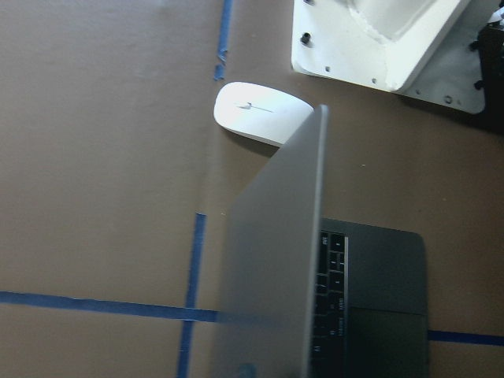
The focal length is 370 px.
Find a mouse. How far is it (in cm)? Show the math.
Location: (261, 113)
Edge pixels: (253, 139), (270, 87)
Apparent size = √((270 − 253)² + (139 − 87)²) = 55 px
True size ≈ 5.8 cm
Distance from the camera = focal length × true size / apparent size = 370 × 5.8 / 55 = 39.0 cm
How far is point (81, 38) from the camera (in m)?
0.362
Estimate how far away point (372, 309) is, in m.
0.364
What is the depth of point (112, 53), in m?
0.366
